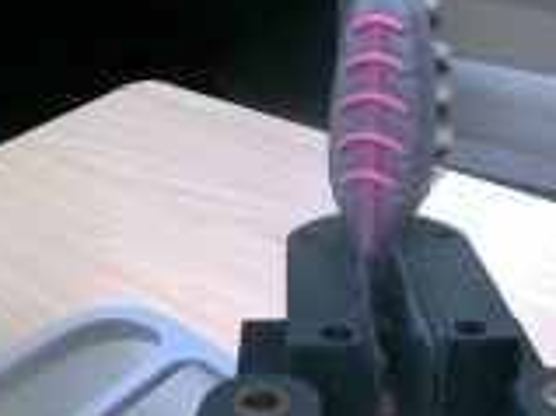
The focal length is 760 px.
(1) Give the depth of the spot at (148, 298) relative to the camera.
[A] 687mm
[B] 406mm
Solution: [B] 406mm
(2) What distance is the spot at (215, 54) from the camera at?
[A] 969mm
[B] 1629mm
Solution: [B] 1629mm
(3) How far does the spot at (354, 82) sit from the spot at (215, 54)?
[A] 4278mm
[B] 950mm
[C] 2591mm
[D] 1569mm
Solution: [D] 1569mm
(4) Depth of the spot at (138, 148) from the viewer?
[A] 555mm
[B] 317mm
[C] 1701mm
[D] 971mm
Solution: [A] 555mm
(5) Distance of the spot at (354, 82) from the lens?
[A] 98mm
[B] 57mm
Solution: [A] 98mm
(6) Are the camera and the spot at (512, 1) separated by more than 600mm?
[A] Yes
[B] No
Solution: [A] Yes
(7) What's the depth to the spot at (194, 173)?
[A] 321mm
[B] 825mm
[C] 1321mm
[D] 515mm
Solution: [D] 515mm
